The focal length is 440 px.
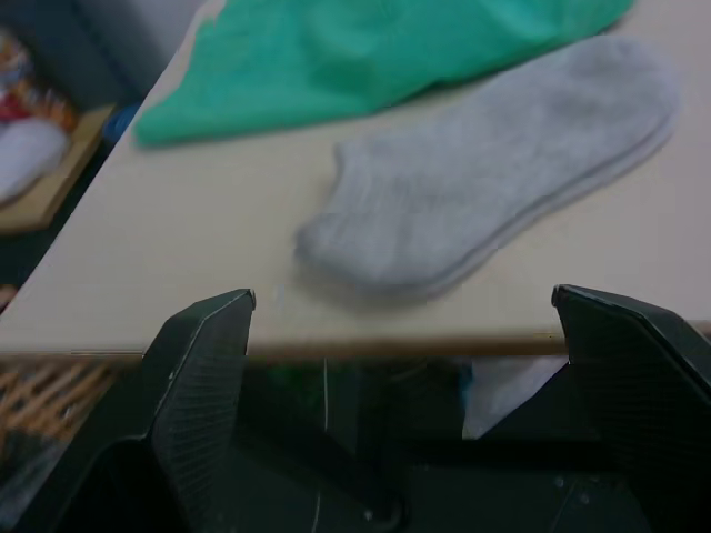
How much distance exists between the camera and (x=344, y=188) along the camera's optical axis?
233 mm

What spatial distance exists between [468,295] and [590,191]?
7.7cm

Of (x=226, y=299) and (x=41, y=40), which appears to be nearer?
(x=226, y=299)

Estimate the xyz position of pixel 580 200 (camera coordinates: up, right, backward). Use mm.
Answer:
(29, 100, -193)

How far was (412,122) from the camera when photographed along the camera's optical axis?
0.264 m

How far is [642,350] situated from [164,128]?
346 mm

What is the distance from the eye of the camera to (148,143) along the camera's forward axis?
34.4 cm

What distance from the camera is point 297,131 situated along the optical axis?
0.295m

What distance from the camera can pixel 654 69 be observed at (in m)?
0.225

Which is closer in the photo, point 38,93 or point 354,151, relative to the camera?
point 354,151

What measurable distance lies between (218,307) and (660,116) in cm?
22.8

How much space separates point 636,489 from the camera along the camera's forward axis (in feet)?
0.235

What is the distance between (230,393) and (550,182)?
0.173 meters

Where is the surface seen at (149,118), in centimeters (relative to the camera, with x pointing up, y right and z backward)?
(11.3, -15.8, -33.7)

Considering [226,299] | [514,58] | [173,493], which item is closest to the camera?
[173,493]

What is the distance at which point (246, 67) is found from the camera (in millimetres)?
359

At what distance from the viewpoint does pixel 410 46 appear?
0.276 meters

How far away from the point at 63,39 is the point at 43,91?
0.124 m

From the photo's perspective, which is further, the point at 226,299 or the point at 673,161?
the point at 673,161

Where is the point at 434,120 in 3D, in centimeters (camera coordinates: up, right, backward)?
(8.3, 4.6, -25.3)

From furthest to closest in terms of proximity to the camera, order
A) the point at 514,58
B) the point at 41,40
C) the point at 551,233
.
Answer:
the point at 41,40 > the point at 514,58 > the point at 551,233

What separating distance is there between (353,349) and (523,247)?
0.281 feet

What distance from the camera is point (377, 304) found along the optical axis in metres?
0.188
